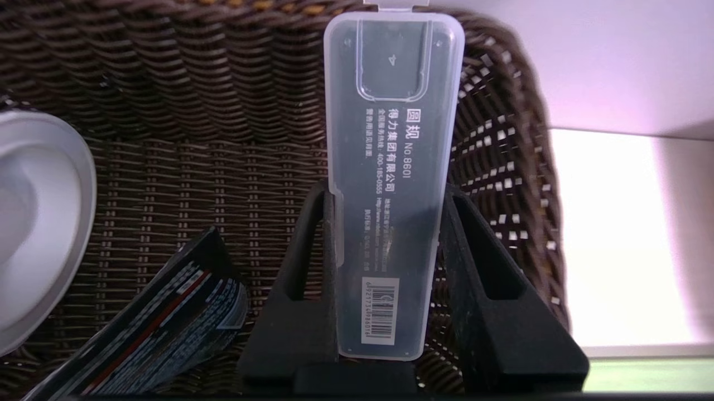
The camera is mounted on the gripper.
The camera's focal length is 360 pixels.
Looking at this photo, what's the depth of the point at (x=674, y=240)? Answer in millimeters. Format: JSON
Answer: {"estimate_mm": 278}
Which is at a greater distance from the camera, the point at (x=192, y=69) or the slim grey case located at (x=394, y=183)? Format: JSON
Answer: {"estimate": "point at (x=192, y=69)"}
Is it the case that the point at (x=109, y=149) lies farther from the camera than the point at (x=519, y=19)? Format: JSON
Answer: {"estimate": true}
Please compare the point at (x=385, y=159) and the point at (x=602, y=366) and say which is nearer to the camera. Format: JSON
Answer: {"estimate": "point at (x=385, y=159)"}
